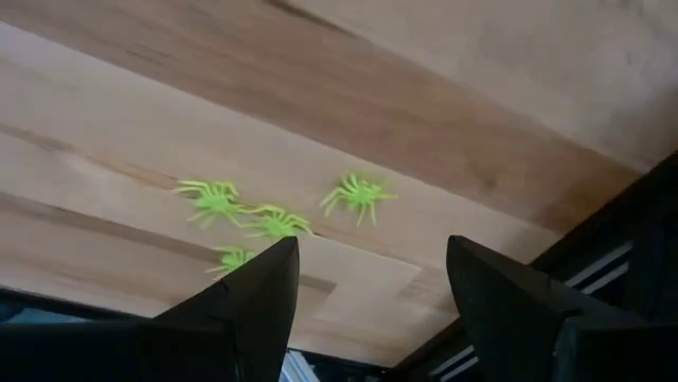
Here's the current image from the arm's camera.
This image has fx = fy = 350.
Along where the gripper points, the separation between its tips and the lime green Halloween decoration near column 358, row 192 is 49 mm.
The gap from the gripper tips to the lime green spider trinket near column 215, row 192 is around 87 mm.
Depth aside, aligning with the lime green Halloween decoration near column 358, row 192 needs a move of 5 mm left and 1 mm up.
